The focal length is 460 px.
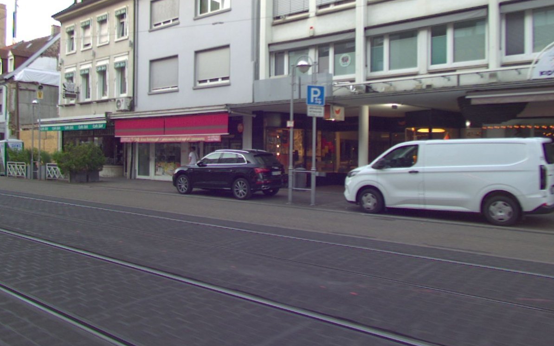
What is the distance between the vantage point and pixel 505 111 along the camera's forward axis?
46.7 feet

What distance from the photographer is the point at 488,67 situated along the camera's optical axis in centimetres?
1510

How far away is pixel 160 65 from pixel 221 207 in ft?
44.0

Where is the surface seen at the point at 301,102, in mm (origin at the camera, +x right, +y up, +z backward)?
(873, 2487, -16750)

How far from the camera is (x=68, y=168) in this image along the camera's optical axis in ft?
71.9

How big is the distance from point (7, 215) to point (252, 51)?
13157 mm

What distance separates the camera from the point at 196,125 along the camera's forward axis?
20279 mm

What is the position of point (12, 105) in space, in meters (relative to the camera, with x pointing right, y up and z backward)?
(-21.41, 5.23, -35.47)

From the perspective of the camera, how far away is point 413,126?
19184 millimetres

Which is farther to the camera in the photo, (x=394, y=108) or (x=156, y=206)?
(x=394, y=108)

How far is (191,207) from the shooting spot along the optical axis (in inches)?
527

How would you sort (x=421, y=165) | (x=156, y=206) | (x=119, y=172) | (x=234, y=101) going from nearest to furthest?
(x=421, y=165), (x=156, y=206), (x=234, y=101), (x=119, y=172)

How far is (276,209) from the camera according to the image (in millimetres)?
13568

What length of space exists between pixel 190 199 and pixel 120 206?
4064 millimetres

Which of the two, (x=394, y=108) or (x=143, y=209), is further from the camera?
(x=394, y=108)

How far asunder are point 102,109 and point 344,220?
20576 millimetres

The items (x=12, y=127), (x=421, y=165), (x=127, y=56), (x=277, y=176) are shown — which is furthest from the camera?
(x=12, y=127)

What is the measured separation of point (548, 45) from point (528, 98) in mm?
2606

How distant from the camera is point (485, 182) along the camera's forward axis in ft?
36.2

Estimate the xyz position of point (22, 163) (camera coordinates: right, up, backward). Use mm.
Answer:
(-15812, 562, -27491)

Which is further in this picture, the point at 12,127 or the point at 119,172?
the point at 12,127

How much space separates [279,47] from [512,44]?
876 cm

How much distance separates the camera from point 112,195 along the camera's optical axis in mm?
16628
